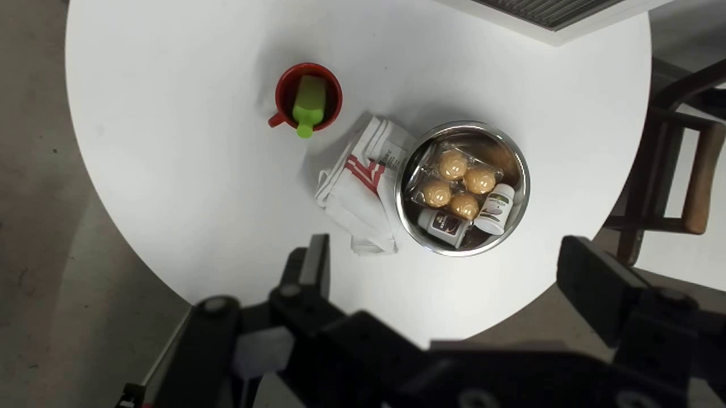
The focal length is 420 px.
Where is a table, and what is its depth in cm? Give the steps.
Position in the image: (186, 169)
Edges: (88, 173), (627, 173)
Size in pixels = 627 - 88 = 539 px
Real size ≈ 86.4 cm
Depth = focal length · real size / size in pixels = 420 · 86.4 / 539 = 67.3 cm
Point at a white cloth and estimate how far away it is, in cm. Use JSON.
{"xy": [357, 211], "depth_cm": 65.2}
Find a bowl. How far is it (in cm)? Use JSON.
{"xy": [503, 150], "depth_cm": 60.5}
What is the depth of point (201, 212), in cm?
64.5
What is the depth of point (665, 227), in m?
1.017
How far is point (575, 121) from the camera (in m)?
0.688
